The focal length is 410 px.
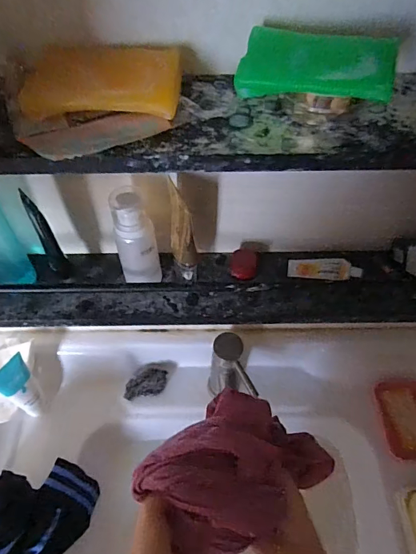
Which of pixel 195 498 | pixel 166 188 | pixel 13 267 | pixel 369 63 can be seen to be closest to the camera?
pixel 369 63

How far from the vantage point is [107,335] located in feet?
2.441

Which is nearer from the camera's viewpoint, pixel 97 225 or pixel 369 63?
pixel 369 63

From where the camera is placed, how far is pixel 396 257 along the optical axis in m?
0.480

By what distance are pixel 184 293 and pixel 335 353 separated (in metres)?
0.375

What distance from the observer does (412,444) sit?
0.672m

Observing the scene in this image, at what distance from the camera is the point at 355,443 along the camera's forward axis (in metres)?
0.715

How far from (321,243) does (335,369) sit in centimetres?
32.5

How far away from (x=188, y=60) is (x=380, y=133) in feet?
0.548

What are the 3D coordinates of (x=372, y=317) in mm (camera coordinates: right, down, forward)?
(198, 48, 498)

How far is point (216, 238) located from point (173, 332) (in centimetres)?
27.2

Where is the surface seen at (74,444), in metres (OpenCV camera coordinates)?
(-0.235, 0.294, 0.729)

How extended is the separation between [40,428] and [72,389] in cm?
8.0

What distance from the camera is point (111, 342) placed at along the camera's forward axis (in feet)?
2.456

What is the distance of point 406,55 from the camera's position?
1.124 ft

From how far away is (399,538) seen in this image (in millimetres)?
628

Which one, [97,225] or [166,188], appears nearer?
[166,188]

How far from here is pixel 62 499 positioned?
601 mm

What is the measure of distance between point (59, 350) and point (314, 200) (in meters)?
0.502

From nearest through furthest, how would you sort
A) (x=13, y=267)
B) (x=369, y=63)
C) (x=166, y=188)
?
1. (x=369, y=63)
2. (x=166, y=188)
3. (x=13, y=267)

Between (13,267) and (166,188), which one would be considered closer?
(166,188)

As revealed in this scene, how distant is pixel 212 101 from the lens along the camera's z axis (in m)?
0.330

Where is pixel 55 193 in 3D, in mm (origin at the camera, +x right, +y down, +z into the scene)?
(-167, -92, 455)
